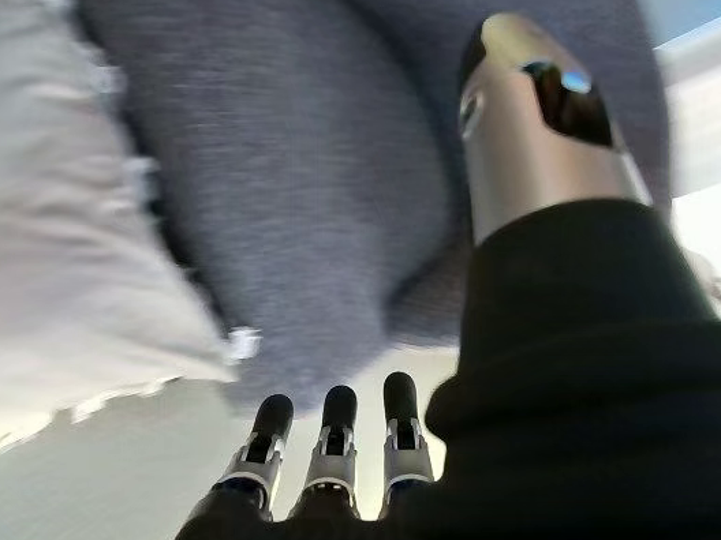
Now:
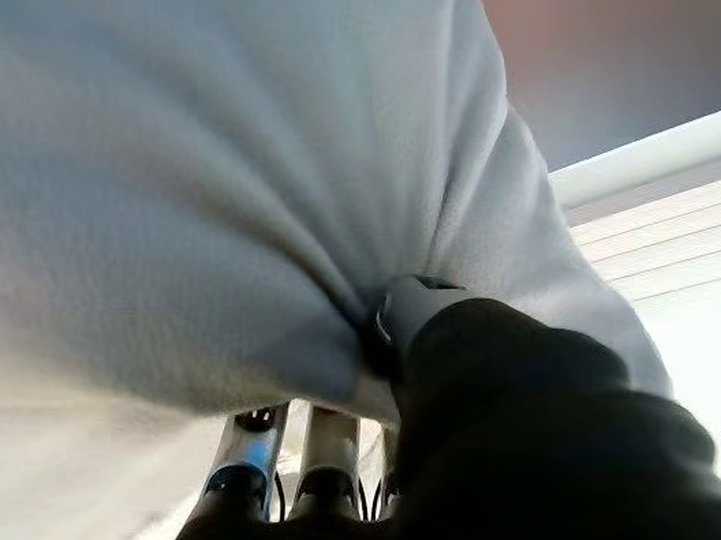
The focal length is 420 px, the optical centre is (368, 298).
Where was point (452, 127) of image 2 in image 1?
out of view
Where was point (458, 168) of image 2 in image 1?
out of view
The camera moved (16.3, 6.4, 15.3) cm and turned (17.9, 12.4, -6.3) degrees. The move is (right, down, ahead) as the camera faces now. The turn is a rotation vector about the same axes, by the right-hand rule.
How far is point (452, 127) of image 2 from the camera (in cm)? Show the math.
Match in image 1: out of view, so can't triangulate
Depth: about 12.1 cm
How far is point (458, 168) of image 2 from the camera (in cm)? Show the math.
Match in image 1: out of view, so can't triangulate
Depth: about 12.5 cm
